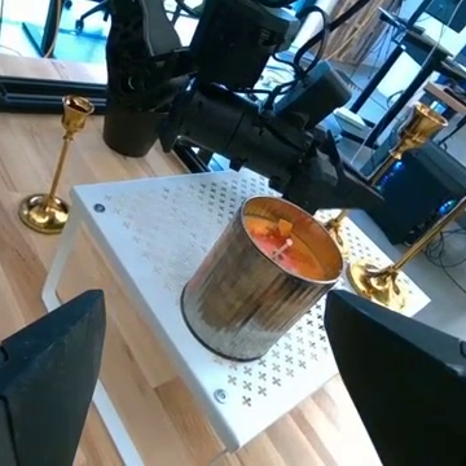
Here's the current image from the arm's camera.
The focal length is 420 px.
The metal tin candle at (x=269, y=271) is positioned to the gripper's right.
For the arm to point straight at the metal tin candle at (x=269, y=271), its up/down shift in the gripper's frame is 4.9 centimetres down.
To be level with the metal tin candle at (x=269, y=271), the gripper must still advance 12.0 centimetres.
